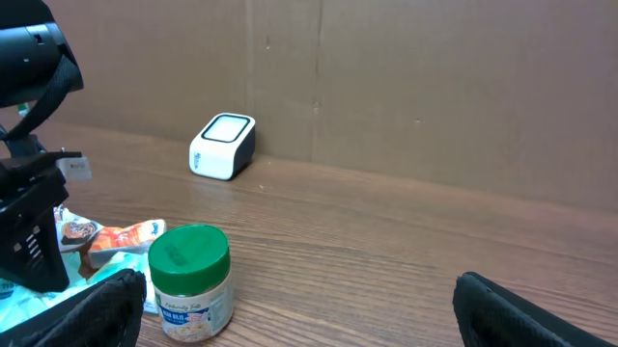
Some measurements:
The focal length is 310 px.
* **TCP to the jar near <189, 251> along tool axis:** 13.7 cm
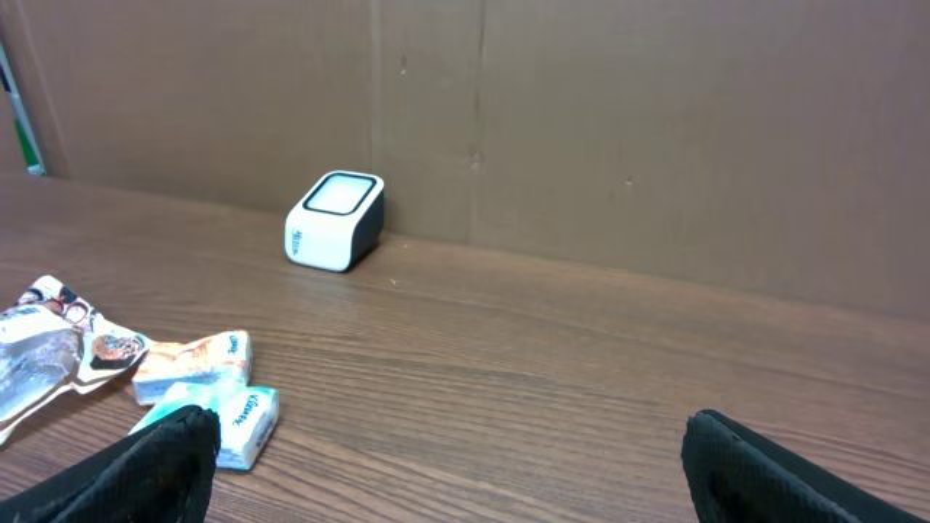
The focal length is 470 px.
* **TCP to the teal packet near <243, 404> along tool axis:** 17.1 cm
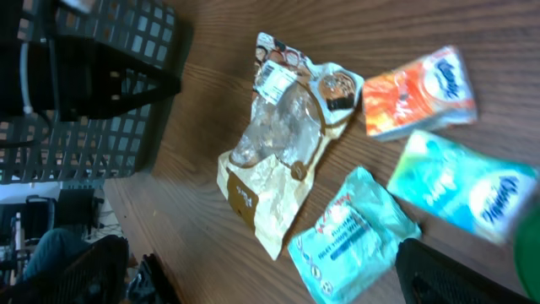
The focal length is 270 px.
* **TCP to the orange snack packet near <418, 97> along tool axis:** 12.6 cm
